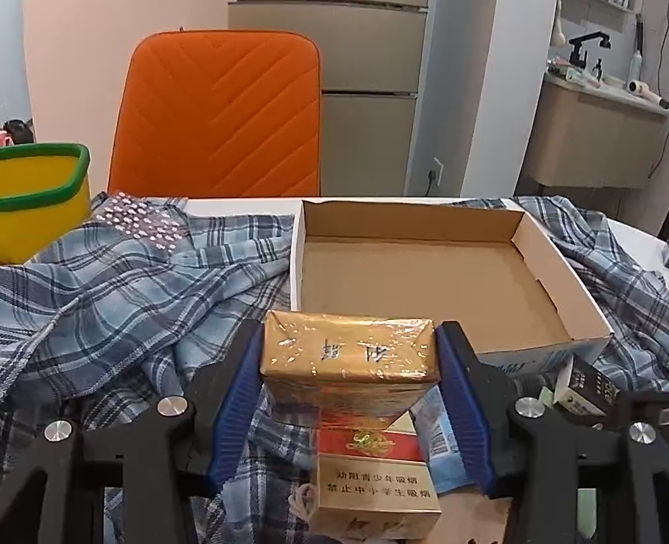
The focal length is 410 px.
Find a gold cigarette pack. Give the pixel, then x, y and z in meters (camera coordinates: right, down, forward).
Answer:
[348, 355], at (0.004, 0.023, 0.110)

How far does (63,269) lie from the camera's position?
0.864 feet

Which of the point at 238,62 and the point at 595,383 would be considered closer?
the point at 595,383

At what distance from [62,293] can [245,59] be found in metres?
0.465

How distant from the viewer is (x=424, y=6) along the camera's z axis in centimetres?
85.5

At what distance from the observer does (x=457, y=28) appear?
1.174 meters

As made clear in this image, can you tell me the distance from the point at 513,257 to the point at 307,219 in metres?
0.214

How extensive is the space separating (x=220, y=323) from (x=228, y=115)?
1.352 ft

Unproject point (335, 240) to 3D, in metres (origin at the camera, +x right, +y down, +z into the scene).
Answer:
(0.001, -0.030, 0.387)

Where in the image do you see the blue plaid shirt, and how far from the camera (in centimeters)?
[20,326], 17.6 centimeters

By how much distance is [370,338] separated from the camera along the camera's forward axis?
11.3cm

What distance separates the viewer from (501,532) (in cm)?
16.3

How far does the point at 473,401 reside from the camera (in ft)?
0.265

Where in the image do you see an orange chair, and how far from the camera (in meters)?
[217,122], 0.593 meters

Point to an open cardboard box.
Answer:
(434, 280)

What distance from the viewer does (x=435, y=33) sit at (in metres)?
1.329

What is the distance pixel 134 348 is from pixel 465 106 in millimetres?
1277

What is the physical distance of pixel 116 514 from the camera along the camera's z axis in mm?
161

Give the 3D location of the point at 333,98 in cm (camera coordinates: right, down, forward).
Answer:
(-0.3, -44.8, 97.7)

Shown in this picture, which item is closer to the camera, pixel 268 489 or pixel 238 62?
pixel 268 489

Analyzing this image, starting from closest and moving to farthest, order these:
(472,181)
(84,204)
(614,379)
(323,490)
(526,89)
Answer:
(323,490) → (614,379) → (84,204) → (526,89) → (472,181)
